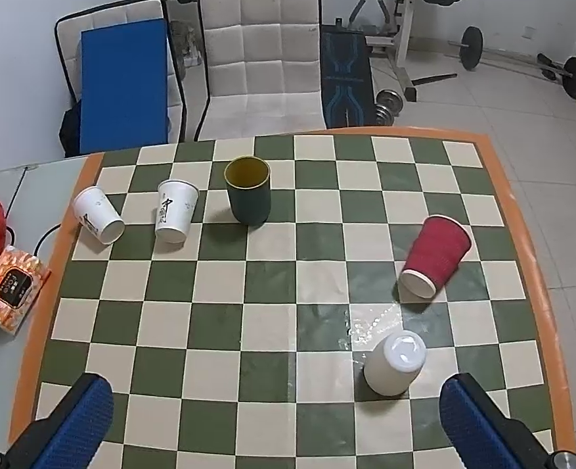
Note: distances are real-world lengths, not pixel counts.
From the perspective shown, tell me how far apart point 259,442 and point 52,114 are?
119.9cm

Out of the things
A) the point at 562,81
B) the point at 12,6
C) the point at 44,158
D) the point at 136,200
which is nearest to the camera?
the point at 136,200

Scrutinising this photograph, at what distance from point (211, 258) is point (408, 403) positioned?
37.3 cm

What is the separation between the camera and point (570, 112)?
2.138 m

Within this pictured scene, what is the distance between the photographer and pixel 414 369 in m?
0.448

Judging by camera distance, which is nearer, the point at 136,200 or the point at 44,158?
the point at 136,200

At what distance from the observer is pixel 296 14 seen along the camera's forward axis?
3.819ft

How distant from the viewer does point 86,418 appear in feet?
0.294

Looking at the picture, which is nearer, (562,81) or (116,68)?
(116,68)

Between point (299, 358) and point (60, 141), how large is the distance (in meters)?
1.146

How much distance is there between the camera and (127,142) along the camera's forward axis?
1.154 meters

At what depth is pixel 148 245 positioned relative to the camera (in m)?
0.656

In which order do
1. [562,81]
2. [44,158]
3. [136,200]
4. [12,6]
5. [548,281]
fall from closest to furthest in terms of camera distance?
[136,200] → [12,6] → [44,158] → [548,281] → [562,81]

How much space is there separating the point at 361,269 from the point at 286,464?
314mm

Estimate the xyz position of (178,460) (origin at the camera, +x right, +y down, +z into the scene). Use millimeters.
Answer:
(-143, 296, 458)

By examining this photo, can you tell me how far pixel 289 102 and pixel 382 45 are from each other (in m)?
1.252

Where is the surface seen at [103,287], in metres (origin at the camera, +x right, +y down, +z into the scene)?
(-0.301, 0.084, 0.607)

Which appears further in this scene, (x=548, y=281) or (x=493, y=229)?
(x=548, y=281)

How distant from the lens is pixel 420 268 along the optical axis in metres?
0.558

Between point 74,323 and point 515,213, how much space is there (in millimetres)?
813

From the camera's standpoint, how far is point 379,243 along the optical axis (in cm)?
65.5

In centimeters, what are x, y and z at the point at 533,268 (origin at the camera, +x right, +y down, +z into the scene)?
(43.9, 5.4, 62.3)

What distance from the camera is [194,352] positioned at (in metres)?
0.549
